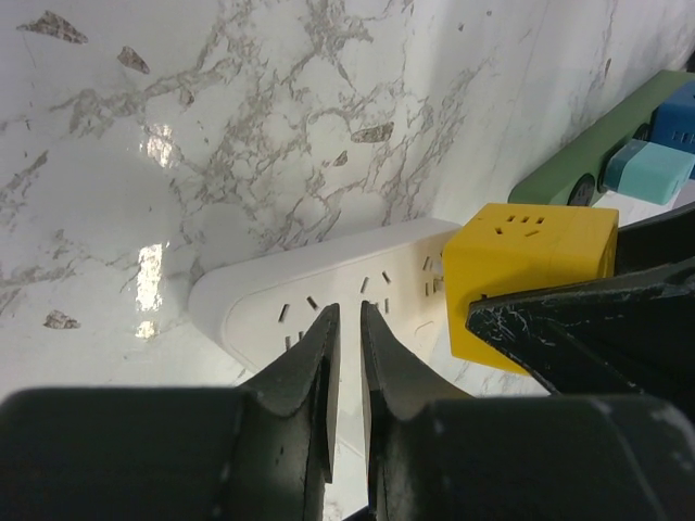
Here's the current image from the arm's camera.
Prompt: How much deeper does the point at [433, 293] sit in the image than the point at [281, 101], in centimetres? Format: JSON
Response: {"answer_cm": 5.8}

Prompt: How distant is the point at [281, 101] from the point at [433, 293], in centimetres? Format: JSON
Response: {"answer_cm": 12.0}

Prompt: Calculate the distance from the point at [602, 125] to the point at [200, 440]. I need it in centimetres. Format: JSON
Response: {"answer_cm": 39.5}

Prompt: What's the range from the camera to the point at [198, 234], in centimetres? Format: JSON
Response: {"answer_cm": 16.5}

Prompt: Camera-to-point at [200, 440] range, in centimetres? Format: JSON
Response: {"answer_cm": 3.4}

